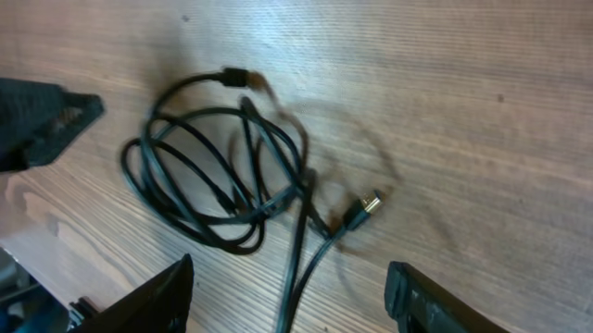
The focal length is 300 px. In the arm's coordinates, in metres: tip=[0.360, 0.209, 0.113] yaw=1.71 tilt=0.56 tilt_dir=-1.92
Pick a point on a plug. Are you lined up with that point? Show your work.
Plug: pixel (367, 203)
Spot straight below the gripper: (383, 191)
Error right in the picture ≈ -0.010 m
Error up in the picture ≈ -0.010 m
Picture right, in the arm's axes = (cos(yaw), sin(yaw)) = (cos(1.71), sin(1.71)) = (-0.139, 0.990)
Picture up, in the arm's axes = (-sin(yaw), cos(yaw)) = (-0.990, -0.139)
Move = error right · picture right + error up · picture up = -0.010 · (-0.139, 0.990) + (-0.010) · (-0.990, -0.139) = (0.011, -0.009) m
New position = tip + move = (0.360, 0.209) + (0.011, -0.009) = (0.371, 0.200) m
Distance to move = √(0.011² + (-0.009)²) = 0.014 m
Lined up (within 0.02 m)? 0.014 < 0.02, so yes
